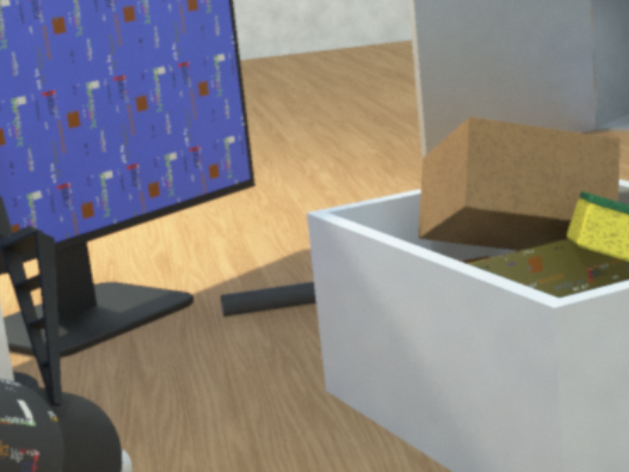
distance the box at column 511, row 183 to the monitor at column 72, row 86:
0.607 metres.
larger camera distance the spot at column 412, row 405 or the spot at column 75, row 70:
The spot at column 75, row 70.
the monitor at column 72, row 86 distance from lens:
1.474 metres.
